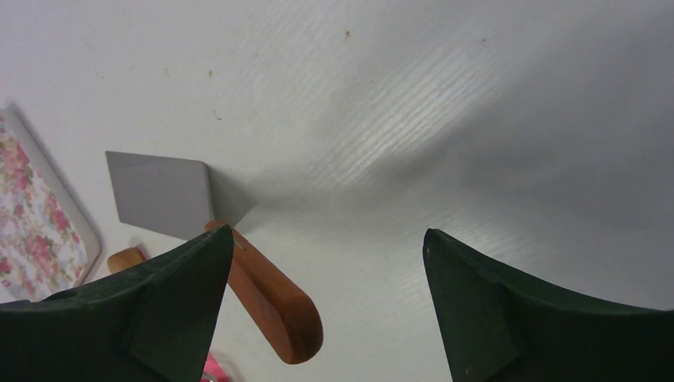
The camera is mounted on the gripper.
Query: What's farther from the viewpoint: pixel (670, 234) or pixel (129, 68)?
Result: pixel (129, 68)
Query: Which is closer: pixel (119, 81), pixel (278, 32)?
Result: pixel (278, 32)
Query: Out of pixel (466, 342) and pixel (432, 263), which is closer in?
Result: pixel (466, 342)
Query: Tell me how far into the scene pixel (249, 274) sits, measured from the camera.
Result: 148 mm
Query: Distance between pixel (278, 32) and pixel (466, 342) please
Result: 185 mm
